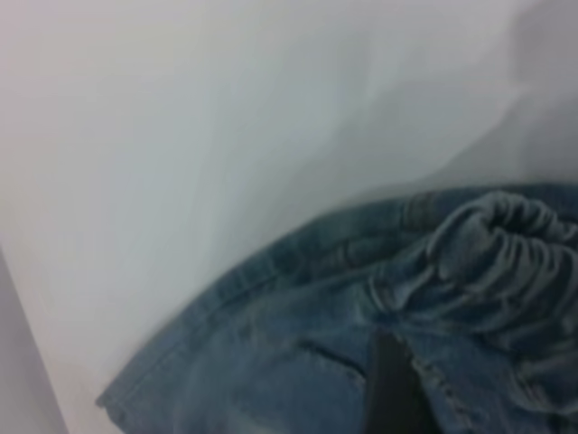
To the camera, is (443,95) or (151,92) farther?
(151,92)

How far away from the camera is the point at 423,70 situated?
0.499 ft

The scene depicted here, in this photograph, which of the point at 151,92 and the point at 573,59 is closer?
the point at 573,59

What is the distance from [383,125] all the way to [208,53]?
67 millimetres

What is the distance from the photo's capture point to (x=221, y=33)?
18.3 centimetres

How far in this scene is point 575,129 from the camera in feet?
0.46

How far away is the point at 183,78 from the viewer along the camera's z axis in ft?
0.67

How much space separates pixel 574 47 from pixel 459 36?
2.7 centimetres

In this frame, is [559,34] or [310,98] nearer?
[559,34]

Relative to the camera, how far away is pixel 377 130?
6.73 inches

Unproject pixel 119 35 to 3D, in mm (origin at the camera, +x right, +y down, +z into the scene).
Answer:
(-62, -71, 210)

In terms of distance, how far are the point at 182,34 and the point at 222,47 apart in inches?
0.67

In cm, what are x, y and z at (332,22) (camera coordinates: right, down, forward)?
(1.4, -5.8, 15.9)

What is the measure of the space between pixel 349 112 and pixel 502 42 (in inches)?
1.97

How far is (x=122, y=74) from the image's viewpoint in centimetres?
22.1

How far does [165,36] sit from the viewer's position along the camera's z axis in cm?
19.7

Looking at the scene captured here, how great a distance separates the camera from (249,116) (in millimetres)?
196

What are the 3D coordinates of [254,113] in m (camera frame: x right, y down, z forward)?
(-0.011, -0.038, 0.195)

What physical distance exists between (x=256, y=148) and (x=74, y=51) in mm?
92

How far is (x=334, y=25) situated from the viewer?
0.522ft

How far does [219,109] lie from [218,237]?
0.217 feet
